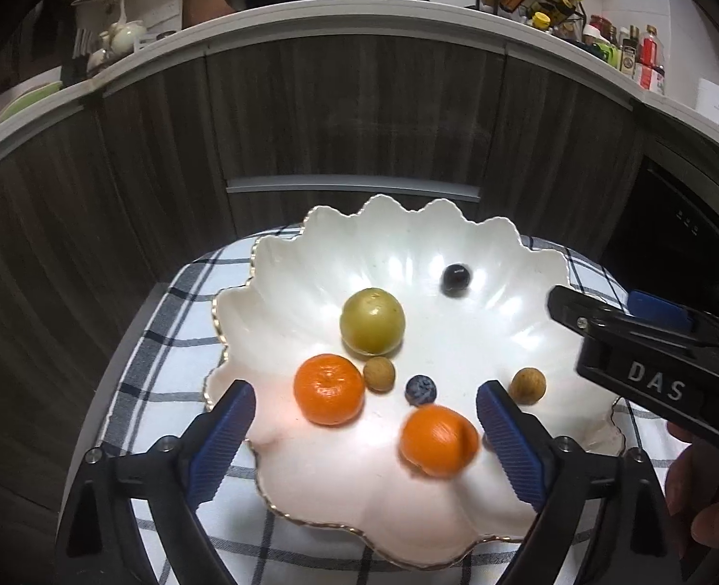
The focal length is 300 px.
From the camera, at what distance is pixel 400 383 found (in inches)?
7.93

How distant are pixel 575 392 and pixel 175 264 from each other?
3.249 ft

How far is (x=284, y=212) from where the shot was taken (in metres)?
0.664

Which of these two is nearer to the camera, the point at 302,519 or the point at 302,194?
the point at 302,519

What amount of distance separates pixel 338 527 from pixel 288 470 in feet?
0.136

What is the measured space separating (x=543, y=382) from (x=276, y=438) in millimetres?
178

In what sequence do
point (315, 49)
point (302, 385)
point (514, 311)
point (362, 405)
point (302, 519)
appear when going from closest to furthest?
point (302, 519)
point (302, 385)
point (362, 405)
point (514, 311)
point (315, 49)

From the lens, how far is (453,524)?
110 mm

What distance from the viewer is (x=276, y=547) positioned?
0.120 m

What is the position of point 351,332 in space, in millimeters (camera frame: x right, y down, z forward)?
(-5, 27, 199)

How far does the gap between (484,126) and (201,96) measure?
0.592m

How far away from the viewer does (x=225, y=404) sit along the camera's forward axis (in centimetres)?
9.0

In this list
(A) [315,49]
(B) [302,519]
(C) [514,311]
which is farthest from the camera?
(A) [315,49]

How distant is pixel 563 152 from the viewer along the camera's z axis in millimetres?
485

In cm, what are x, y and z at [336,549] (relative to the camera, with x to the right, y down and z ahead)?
(-1.4, 14.9, 12.3)

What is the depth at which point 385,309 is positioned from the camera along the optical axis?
0.197m

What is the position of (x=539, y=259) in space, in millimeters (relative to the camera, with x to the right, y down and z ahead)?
(163, -31, 231)

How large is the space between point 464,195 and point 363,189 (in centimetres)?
22.1

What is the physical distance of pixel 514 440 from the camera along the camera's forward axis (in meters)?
0.075

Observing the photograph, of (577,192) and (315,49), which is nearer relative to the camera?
(315,49)

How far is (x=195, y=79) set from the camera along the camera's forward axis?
0.429 m

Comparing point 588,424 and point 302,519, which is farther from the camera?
point 588,424

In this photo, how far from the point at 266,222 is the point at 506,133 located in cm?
58.3
